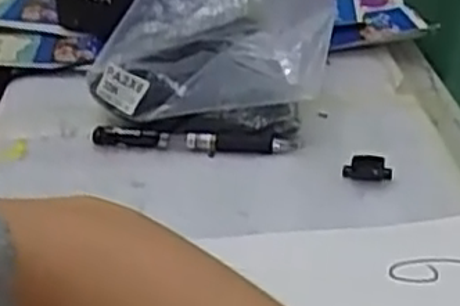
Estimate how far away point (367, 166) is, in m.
0.529
